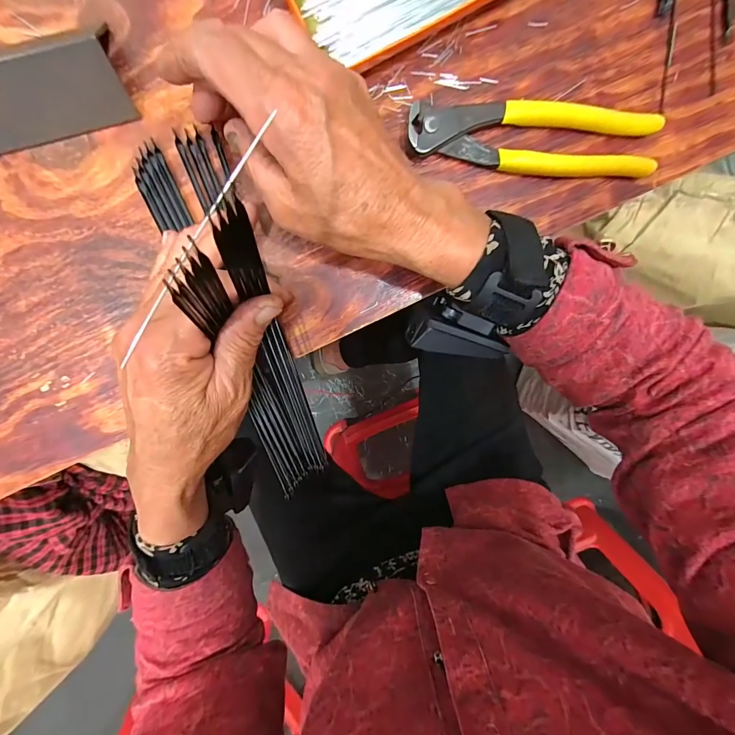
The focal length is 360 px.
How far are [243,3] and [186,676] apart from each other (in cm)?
45.0

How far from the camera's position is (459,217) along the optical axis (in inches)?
7.67

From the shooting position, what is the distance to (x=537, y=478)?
0.520 meters

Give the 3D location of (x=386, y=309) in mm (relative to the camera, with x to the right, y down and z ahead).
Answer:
(13, -40, 247)

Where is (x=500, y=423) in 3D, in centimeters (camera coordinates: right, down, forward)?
(17.9, 7.5, 48.7)

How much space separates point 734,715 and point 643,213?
508 millimetres

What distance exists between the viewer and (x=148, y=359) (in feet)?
0.588

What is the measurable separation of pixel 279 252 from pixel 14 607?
0.739m

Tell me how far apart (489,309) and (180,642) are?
1.031 feet

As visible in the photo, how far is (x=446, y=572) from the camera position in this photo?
34.0 cm

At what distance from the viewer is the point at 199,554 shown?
0.244 meters

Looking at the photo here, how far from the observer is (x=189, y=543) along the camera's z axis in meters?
0.236

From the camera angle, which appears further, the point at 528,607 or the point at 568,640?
the point at 528,607

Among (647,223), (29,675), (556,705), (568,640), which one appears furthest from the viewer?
(29,675)

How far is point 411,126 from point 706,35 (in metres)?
0.217

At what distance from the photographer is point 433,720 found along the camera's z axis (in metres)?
0.212

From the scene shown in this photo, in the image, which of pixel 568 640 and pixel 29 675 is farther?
pixel 29 675

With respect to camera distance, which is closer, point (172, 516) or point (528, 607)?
point (172, 516)

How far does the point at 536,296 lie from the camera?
20.3cm

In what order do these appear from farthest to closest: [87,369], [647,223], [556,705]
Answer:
[647,223] → [87,369] → [556,705]

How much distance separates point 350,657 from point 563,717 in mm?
143

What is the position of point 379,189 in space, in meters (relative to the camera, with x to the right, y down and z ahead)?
(0.006, -0.089, 0.181)

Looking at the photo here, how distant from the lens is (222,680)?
0.860ft
